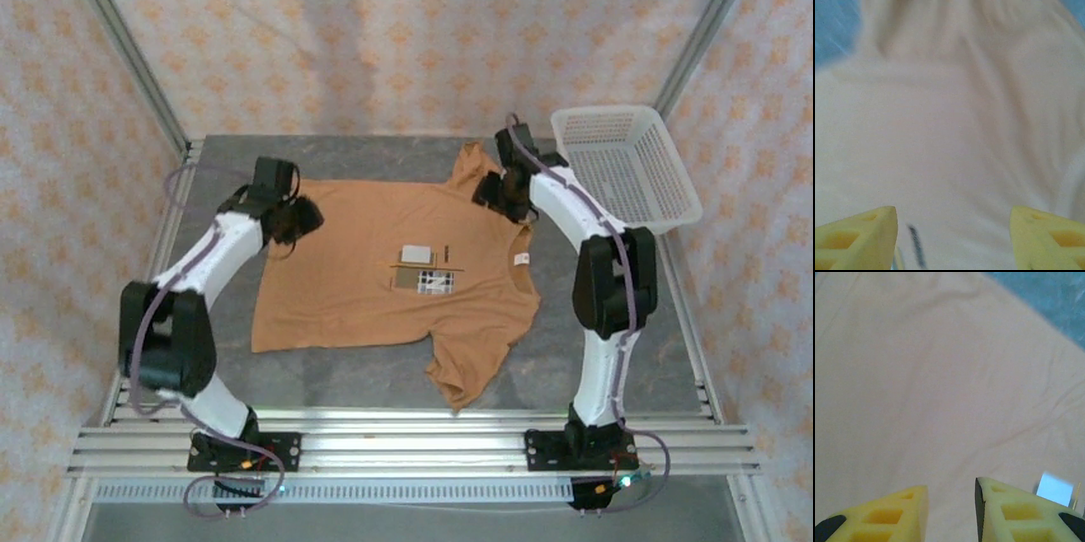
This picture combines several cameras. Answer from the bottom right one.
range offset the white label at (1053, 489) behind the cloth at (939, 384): 6.1 centimeters.
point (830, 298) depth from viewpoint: 18.6 centimeters.
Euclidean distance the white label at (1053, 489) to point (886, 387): 24.3 centimeters.
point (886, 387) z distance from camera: 20.3 centimeters.
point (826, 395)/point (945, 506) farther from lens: Point (945, 506).
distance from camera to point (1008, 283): 26.2 centimeters.
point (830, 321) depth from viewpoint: 18.5 centimeters.
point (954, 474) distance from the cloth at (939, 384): 9.4 centimeters.
